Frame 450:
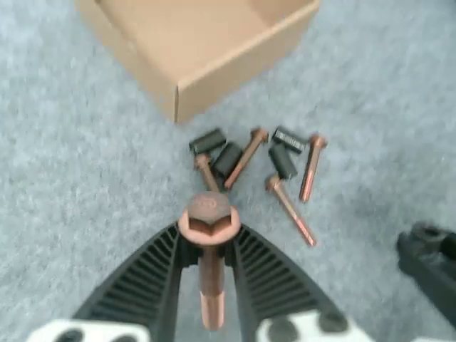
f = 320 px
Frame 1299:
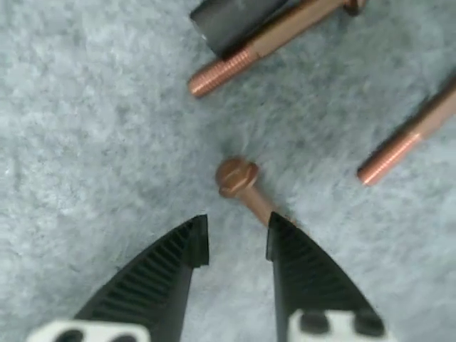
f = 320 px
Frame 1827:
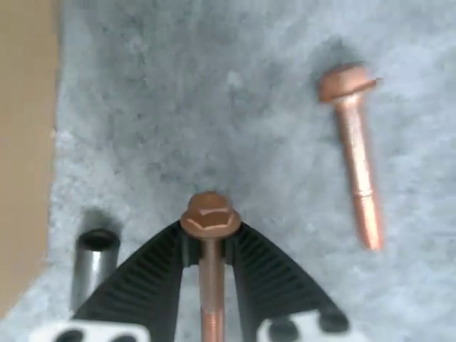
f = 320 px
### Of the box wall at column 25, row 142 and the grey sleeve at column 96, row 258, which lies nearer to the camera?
The box wall is the nearer one.

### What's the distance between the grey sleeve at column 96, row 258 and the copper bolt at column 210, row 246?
My estimate is 5.4 cm.

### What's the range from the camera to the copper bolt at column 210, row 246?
Depth: 11.3 cm.

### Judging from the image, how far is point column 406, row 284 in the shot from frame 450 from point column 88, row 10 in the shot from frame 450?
That's roughly 41.6 cm.

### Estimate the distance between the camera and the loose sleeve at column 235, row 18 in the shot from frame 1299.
That's 11.2 cm.

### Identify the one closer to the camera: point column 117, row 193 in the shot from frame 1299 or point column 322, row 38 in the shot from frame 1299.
Point column 322, row 38 in the shot from frame 1299 is closest.

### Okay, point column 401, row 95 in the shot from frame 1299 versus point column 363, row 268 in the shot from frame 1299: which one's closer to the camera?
Point column 401, row 95 in the shot from frame 1299, by the look of it.

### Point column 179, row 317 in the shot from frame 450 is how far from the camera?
26.9 cm, roughly.

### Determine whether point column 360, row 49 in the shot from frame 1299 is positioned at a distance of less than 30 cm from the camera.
yes

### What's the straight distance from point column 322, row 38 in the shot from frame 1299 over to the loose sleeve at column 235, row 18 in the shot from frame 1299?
Looks like 4.1 cm.

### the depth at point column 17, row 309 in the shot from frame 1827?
I'd say 16.4 cm.

